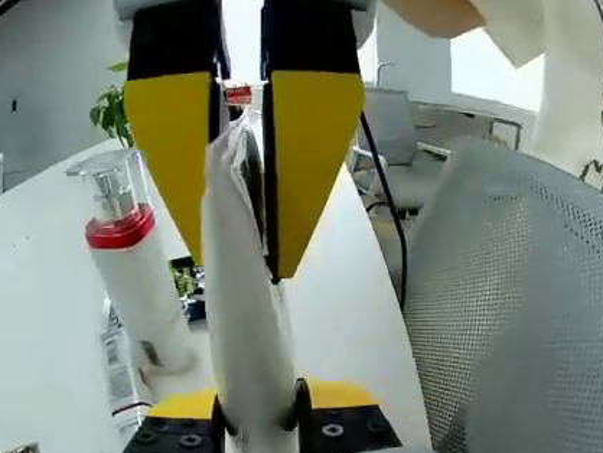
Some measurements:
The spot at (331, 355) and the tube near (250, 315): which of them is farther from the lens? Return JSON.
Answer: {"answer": "spot at (331, 355)"}
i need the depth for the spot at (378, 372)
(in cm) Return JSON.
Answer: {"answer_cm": 20.6}
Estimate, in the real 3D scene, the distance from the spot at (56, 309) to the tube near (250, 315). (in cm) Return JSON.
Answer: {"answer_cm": 32.1}
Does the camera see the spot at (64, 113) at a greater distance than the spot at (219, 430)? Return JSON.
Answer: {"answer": true}
